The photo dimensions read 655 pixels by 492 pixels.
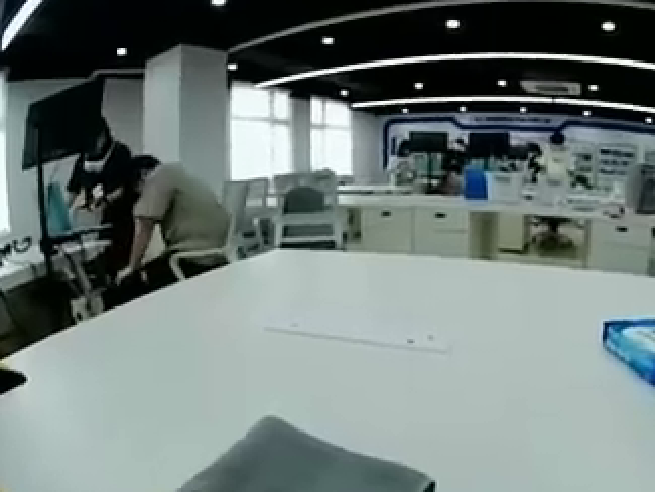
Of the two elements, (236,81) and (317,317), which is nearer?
(317,317)

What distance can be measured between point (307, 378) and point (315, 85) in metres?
5.868

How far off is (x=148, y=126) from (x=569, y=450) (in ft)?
13.477

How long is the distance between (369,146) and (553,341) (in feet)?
18.520

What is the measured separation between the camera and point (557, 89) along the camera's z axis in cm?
494.0

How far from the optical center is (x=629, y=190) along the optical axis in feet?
8.697

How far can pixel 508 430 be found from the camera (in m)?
0.351

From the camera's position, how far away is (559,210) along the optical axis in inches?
98.27

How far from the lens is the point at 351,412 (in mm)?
418

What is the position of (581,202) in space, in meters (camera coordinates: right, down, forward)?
(1.899, -0.389, 2.820)

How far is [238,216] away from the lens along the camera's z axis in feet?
7.713

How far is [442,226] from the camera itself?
8.677 feet

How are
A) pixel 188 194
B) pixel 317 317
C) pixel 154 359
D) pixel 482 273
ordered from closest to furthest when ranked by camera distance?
pixel 154 359 < pixel 317 317 < pixel 482 273 < pixel 188 194

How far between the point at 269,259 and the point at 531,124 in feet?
17.009

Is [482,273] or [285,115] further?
[285,115]

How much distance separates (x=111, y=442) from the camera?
14.94 inches

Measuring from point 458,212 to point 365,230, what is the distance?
635 millimetres

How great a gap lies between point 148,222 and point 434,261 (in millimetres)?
1549

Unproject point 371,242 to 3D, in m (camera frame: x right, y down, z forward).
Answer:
(0.297, -0.020, 2.852)

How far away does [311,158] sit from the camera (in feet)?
19.394

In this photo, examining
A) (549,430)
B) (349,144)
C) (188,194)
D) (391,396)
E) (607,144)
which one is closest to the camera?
(549,430)

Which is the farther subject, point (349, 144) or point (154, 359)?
point (349, 144)

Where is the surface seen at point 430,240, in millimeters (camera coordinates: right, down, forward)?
(657, -36, 2678)
